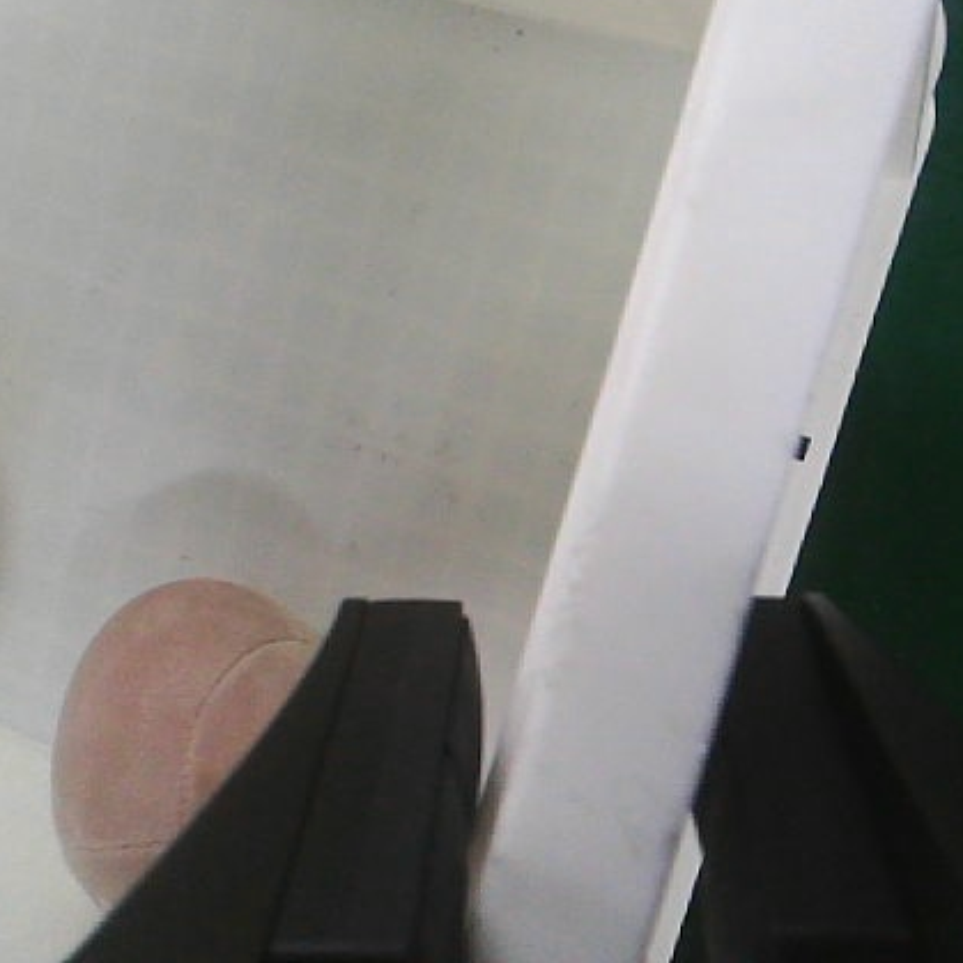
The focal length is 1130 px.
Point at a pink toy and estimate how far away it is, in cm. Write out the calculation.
Location: (166, 734)
Edge pixels: (60, 837), (251, 590)
Span in the image = sqrt((251 - 60)^2 + (837 - 590)^2) = 312 px
Real span ≈ 7.6 cm
Distance from the camera = focal length * real span / span in the image = 1130 * 7.6 / 312 = 27.5 cm
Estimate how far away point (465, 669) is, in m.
0.103
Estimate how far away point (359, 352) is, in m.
0.336
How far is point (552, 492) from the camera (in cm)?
31.7
